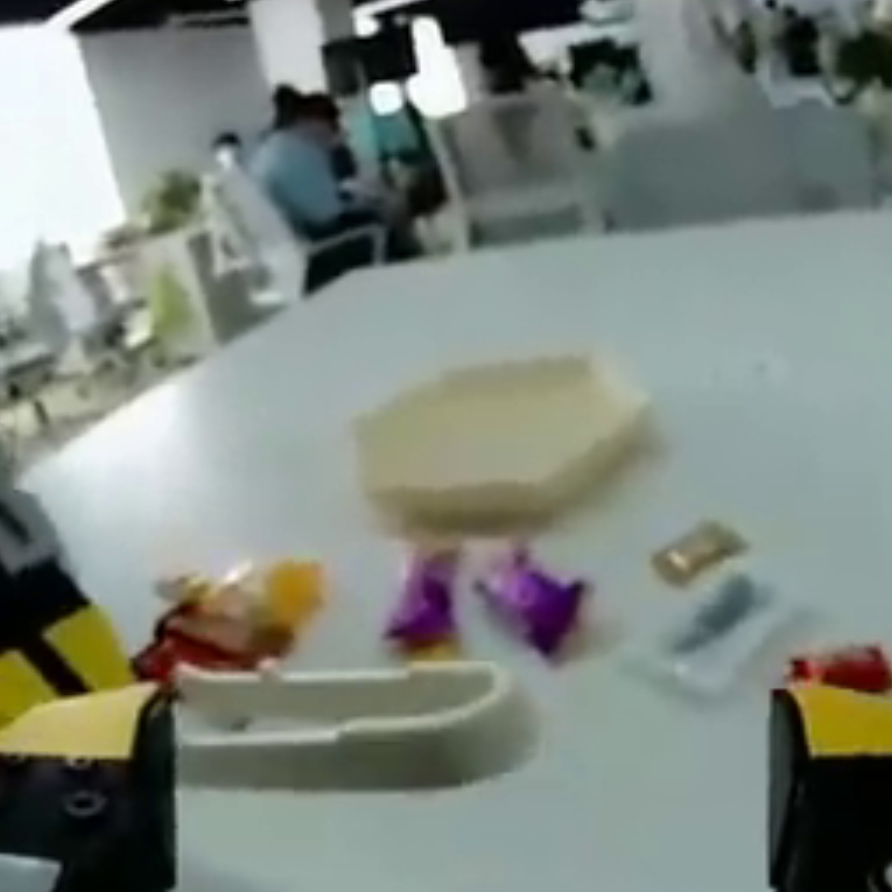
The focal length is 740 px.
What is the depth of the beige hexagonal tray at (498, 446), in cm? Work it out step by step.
Physical size ≈ 19.7 cm
Opposite edges: (356, 461), (645, 429)
Apparent size = √((645 - 356)² + (461 - 429)²) = 291 px
Depth = focal length · physical size / apparent size = 740 · 19.7 / 291 = 50.1 cm
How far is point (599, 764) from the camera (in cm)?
24.9
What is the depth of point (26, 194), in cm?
453.2
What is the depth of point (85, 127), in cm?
500.6
